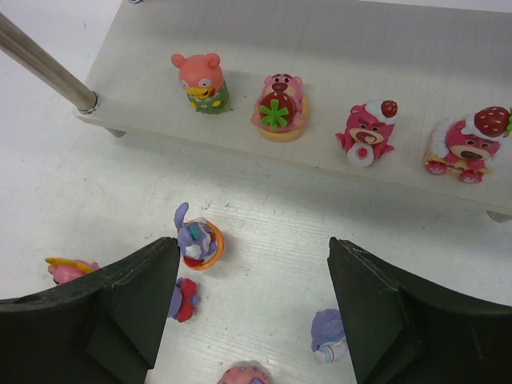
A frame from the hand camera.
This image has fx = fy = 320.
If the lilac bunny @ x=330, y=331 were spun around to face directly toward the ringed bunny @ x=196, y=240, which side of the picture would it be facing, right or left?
Left.
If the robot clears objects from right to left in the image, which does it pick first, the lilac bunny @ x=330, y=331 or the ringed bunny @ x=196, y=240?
The lilac bunny.
